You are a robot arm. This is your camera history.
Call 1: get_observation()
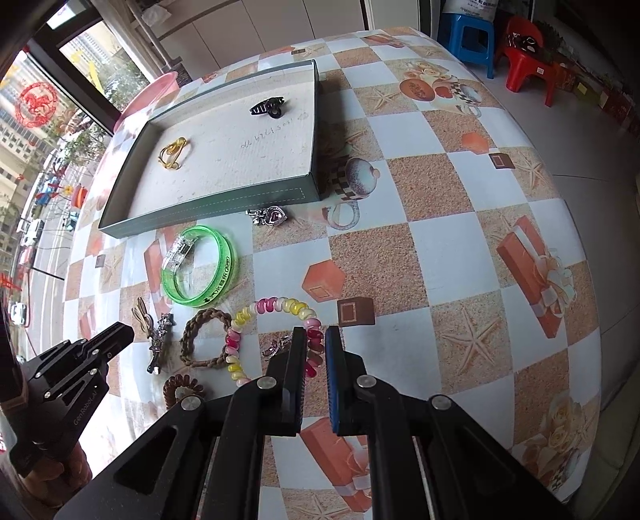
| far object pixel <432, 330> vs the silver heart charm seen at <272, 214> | The silver heart charm seen at <272, 214>. |
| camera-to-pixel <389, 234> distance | 180 millimetres. |
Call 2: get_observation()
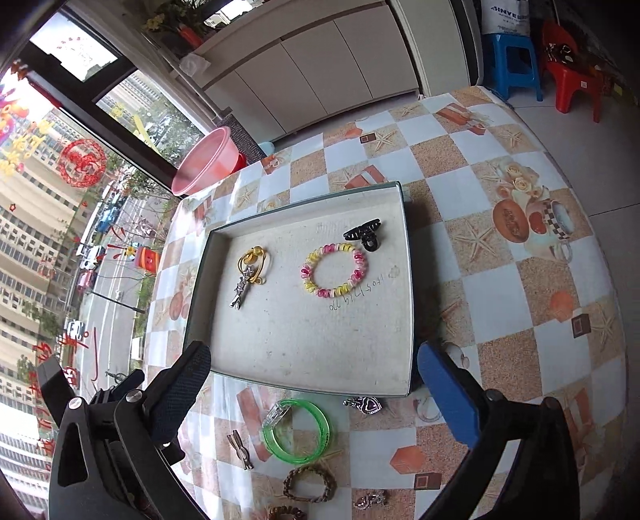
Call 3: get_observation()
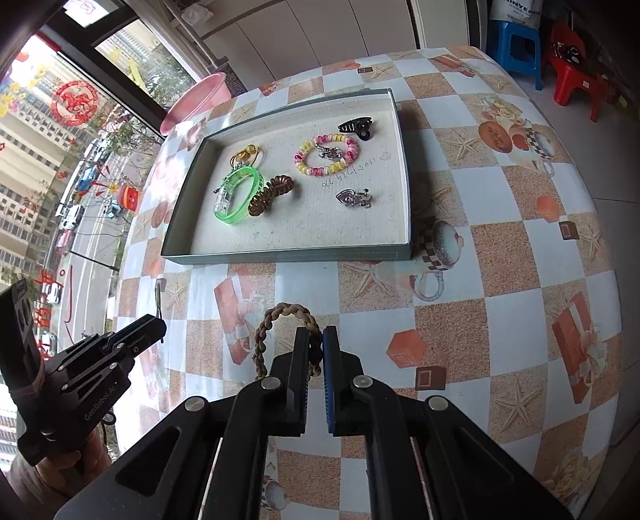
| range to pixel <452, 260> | 187 millimetres. |
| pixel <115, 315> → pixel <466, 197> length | 538 millimetres. |
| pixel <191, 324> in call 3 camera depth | 269 millimetres. |
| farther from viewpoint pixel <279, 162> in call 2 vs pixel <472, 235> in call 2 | Pixel <279, 162> in call 2. |
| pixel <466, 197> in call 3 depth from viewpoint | 195 millimetres. |
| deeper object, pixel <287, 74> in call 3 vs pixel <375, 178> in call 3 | Pixel <287, 74> in call 3. |
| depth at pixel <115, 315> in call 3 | 330 millimetres. |
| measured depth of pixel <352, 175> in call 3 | 242 millimetres. |
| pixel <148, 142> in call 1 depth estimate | 298 millimetres. |
